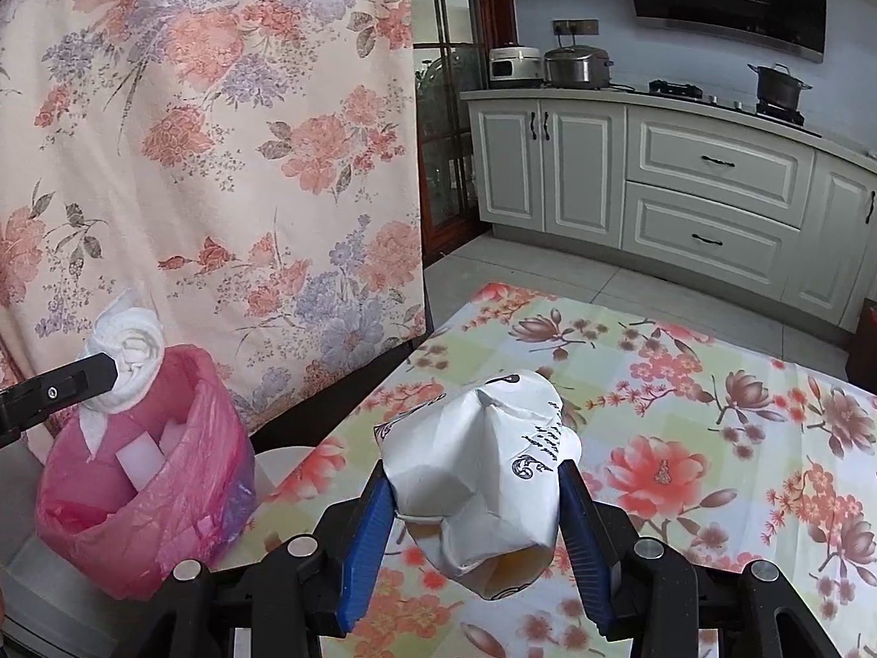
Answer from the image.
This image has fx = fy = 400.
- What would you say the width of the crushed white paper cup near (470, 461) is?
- About 0.057 meters.
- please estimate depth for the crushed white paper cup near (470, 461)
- I'd estimate 0.112 meters.
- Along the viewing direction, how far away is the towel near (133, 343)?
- The depth is 0.149 meters.
